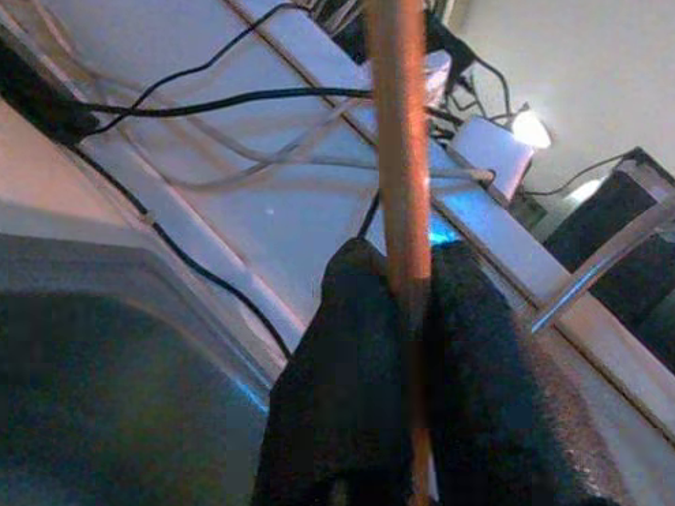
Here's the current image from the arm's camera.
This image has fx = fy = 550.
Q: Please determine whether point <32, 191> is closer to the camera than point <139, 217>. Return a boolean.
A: True
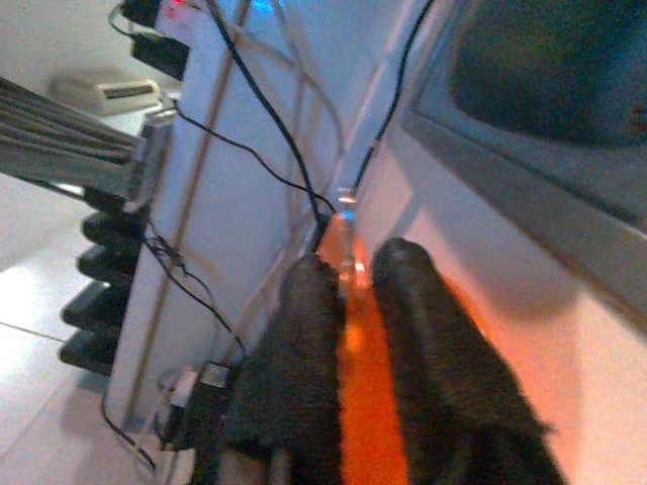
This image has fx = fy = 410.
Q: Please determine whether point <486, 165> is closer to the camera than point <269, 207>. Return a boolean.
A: True
